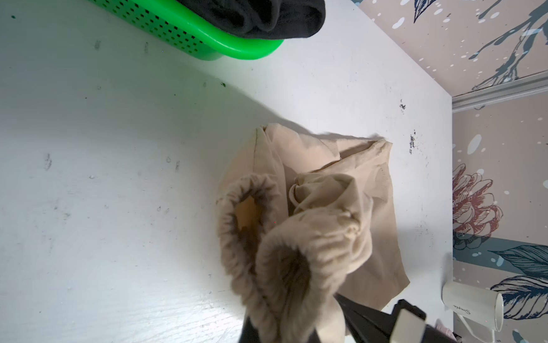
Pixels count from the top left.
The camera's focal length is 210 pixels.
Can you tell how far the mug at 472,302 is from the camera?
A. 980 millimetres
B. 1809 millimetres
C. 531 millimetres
C
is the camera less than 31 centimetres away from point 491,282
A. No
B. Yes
A
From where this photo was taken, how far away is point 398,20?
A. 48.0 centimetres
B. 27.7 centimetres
A
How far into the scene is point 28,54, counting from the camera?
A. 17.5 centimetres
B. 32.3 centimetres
A
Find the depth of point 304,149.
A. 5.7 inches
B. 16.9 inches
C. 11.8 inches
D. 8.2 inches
C
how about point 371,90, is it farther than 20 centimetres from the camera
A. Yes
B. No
A
